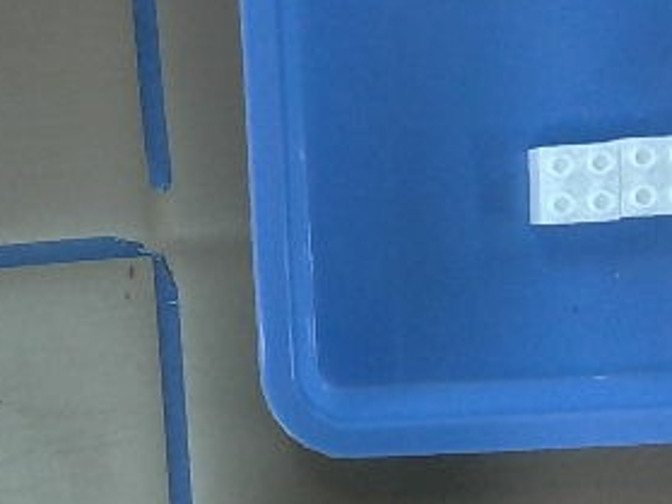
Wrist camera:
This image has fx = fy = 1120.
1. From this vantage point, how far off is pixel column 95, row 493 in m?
0.486
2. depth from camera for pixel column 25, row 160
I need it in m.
0.479
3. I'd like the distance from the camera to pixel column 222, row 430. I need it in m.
0.490
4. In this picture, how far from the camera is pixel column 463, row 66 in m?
0.491
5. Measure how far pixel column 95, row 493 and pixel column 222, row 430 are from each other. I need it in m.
0.064
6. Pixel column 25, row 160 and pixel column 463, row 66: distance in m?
0.193
